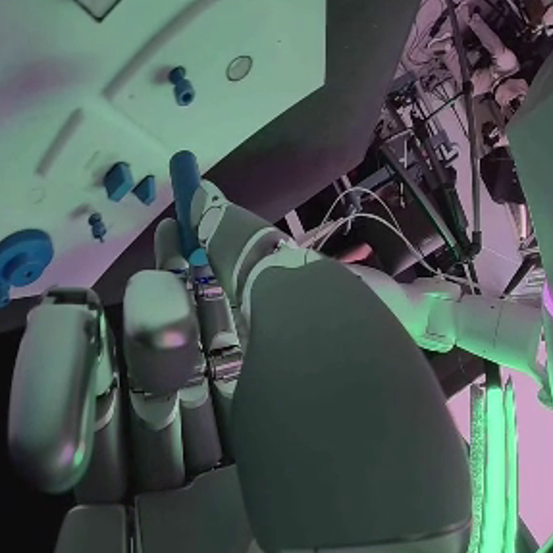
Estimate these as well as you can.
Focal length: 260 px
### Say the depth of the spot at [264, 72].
200 mm

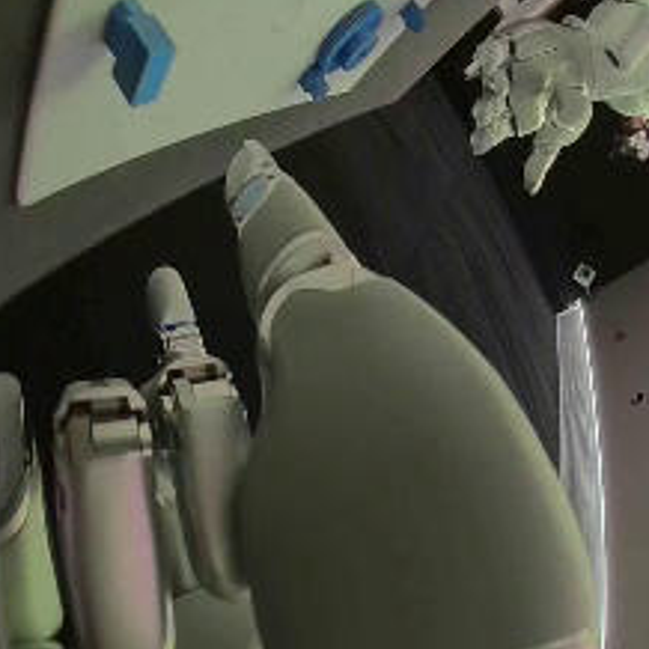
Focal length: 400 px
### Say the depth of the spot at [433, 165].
1831 mm

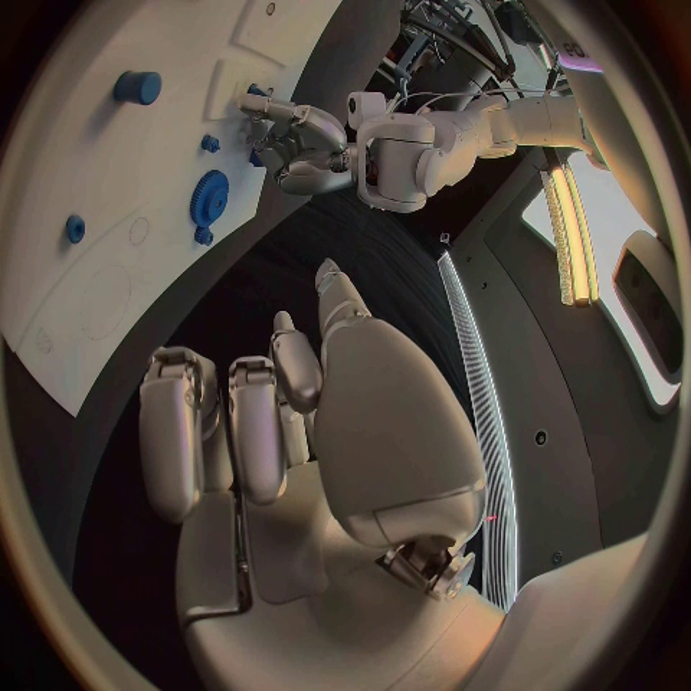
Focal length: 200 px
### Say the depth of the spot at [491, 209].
2018 mm

